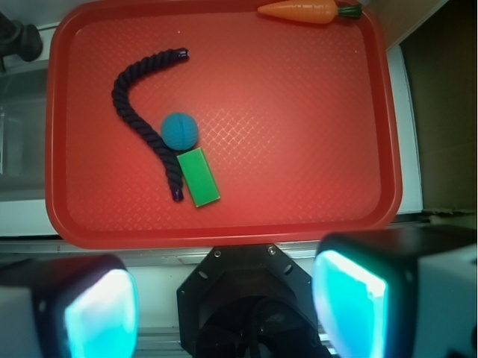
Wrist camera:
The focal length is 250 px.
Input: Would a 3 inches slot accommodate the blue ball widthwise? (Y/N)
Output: Y
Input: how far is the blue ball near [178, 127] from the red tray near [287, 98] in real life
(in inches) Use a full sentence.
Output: The segment joining the red tray near [287, 98] and the blue ball near [178, 127] has a length of 5 inches.
